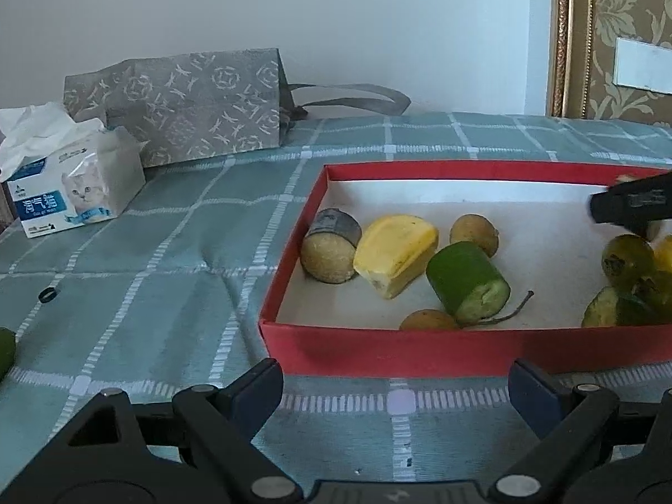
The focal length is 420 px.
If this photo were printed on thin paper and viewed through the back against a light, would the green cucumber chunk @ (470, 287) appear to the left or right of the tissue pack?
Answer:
Left
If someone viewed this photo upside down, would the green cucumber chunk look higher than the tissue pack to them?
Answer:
Yes
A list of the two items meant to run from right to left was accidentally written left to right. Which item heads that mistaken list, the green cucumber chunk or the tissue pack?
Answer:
The tissue pack
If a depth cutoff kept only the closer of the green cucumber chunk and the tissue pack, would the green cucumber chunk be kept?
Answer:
Yes
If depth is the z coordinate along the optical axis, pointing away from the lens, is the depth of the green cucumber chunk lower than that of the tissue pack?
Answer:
Yes
